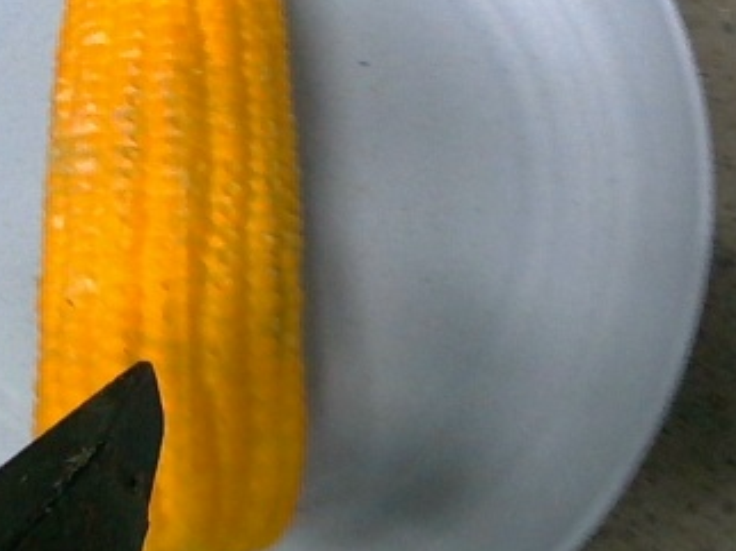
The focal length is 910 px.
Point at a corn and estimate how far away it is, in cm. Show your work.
Pixel: (172, 227)
Opposite edges: (46, 195), (298, 195)
Size in the image = 298 - 46 = 252 px
Real size ≈ 4.6 cm
Distance from the camera = focal length · real size / size in the image = 910 · 4.6 / 252 = 16.6 cm
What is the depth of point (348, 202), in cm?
21.0
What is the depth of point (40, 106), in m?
0.21
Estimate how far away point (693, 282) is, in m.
0.19
